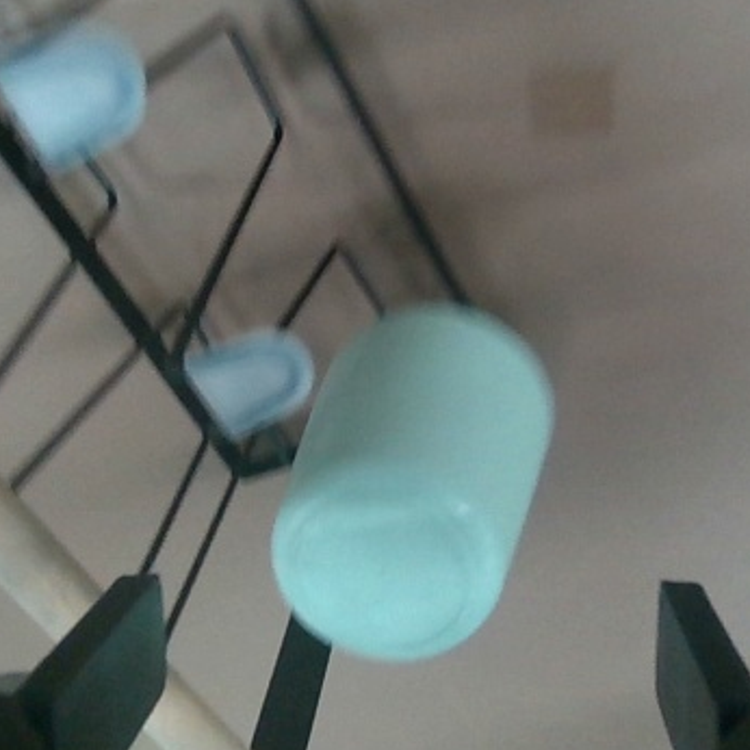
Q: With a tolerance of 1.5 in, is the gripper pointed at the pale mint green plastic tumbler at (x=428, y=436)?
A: yes
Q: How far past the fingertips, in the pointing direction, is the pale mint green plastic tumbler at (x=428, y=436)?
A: Approx. 2.3 in.
